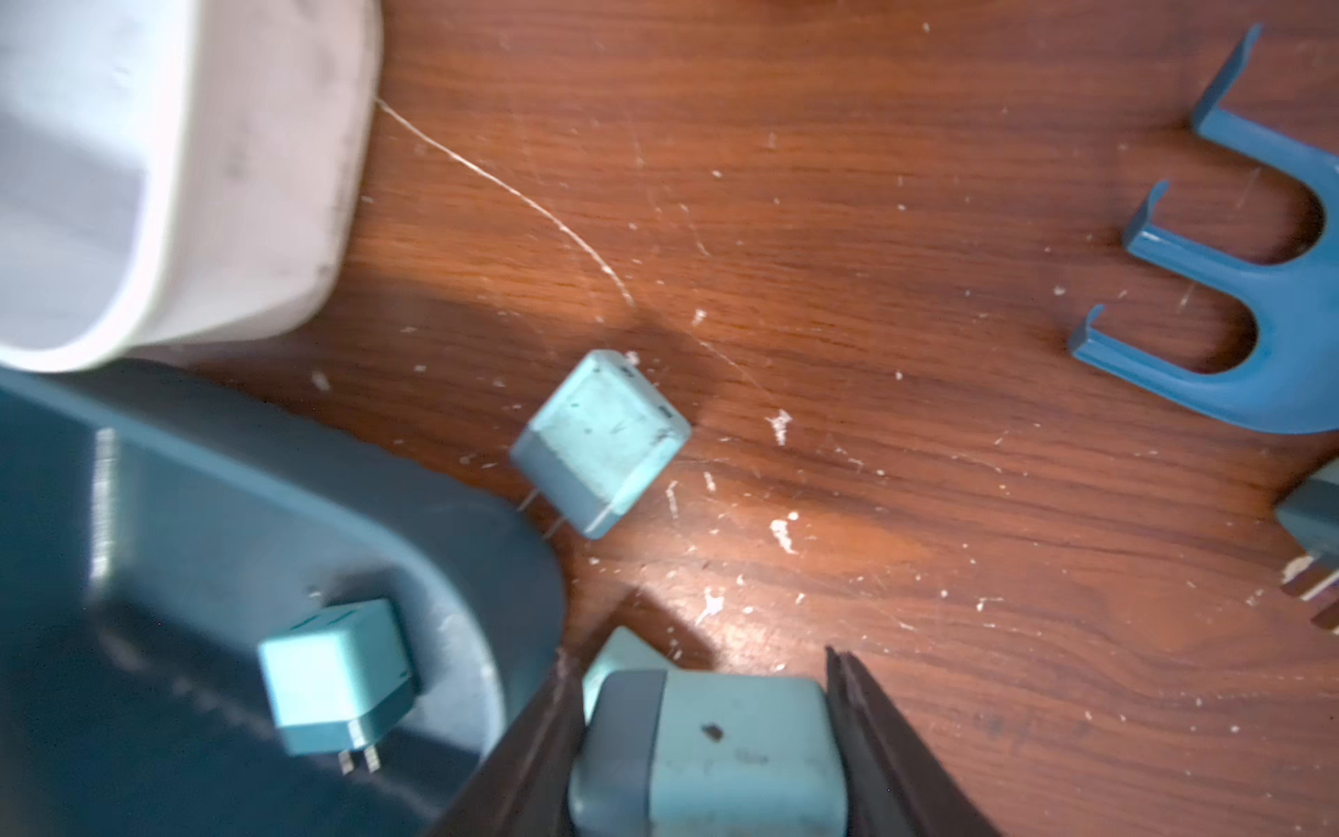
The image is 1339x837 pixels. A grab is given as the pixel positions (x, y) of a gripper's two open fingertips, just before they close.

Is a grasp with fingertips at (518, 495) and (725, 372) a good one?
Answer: Yes

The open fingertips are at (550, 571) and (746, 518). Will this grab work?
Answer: No

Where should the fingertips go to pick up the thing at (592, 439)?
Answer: [[552, 370], [677, 501]]

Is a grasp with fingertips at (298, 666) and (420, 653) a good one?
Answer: Yes

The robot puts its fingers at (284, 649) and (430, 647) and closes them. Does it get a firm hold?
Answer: Yes

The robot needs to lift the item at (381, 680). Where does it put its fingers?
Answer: [[347, 550], [402, 761]]

